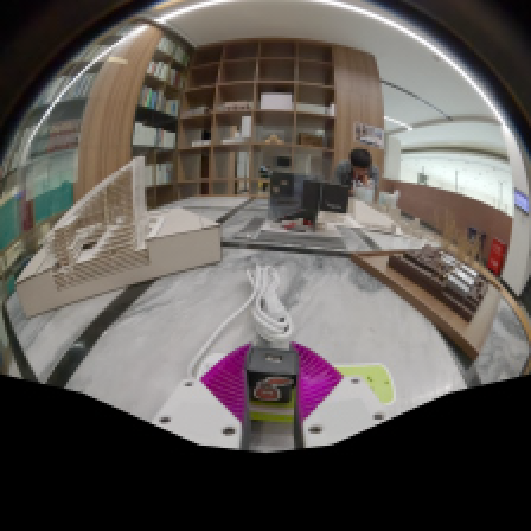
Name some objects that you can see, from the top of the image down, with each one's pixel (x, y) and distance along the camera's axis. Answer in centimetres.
white box: [269, 100]; 223.7 cm
white cable: [273, 321]; 24.7 cm
lime green plastic object: [375, 378]; 16.7 cm

